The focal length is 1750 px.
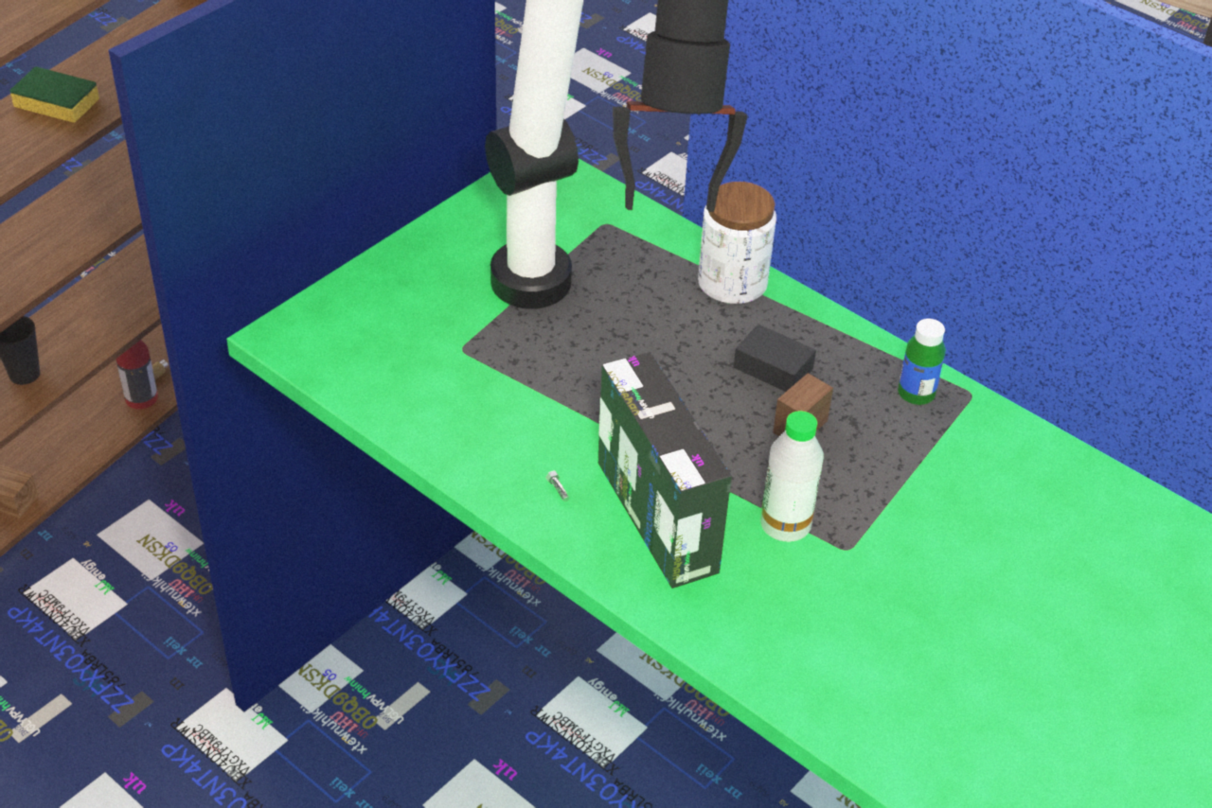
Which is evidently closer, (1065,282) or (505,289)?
(505,289)

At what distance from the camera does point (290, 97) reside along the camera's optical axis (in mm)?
2037

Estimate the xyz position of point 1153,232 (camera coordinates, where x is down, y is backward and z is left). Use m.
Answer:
(-0.210, -2.144, -0.670)

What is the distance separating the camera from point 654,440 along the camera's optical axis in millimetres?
1712

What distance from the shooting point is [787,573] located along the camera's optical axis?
1.789 m

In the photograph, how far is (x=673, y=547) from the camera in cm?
172.9

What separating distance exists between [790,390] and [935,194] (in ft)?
1.874

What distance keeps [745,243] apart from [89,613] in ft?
4.322

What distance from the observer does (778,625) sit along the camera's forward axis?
5.711 feet

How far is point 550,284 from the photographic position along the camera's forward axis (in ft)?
6.707

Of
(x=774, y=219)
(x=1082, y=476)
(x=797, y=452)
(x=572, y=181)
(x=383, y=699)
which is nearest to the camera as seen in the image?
(x=797, y=452)

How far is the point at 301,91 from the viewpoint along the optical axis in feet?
6.714

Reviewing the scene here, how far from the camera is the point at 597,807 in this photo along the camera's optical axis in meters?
2.525

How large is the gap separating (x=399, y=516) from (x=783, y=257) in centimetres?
70.4

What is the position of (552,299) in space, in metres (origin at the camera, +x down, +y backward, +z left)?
(-0.123, -2.058, 0.063)

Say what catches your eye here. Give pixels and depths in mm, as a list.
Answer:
- jar [738, 243]: 2010 mm
- box [663, 469]: 1697 mm

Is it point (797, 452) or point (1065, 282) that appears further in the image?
point (1065, 282)

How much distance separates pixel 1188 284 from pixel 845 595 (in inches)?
27.34
